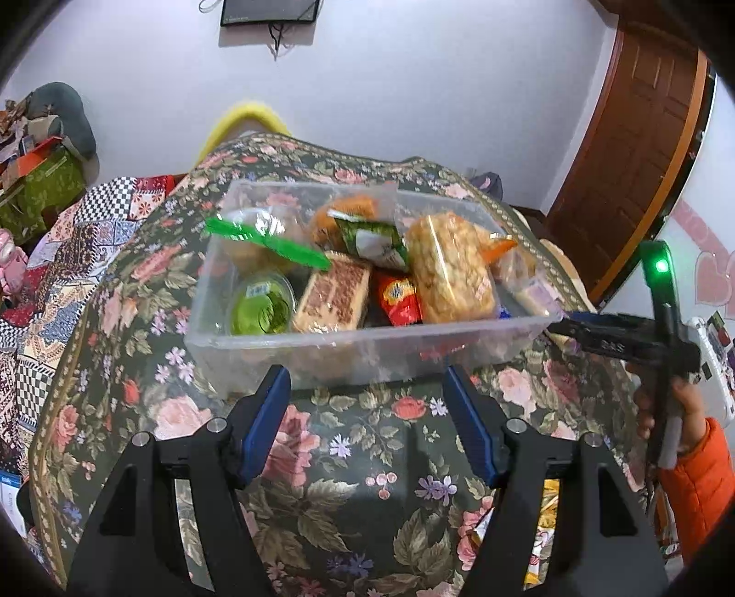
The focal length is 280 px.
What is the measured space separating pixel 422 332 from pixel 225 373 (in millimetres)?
113

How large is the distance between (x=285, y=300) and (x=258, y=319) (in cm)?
2.2

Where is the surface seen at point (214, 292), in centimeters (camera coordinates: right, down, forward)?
(-8.7, -0.2, 14.3)

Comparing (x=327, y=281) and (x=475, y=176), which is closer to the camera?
(x=327, y=281)

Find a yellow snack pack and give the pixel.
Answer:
(547,519)

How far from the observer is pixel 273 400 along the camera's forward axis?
0.294ft

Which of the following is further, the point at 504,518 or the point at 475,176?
the point at 475,176

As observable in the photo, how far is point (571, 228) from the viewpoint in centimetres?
165.2

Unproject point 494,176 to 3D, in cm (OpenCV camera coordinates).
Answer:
(71.3, -68.4, 138.8)

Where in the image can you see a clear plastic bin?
(368, 349)

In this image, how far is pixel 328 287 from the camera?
0.17m

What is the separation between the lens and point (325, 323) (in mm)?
154

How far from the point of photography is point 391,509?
0.440 feet

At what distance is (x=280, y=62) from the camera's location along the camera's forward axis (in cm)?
86.2

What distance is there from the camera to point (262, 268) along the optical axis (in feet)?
0.58

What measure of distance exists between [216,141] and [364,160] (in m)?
0.94

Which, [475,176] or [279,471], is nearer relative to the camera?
[279,471]

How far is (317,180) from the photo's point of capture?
0.43 metres

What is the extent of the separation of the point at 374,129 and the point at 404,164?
0.85 metres

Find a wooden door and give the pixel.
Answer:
[634, 152]
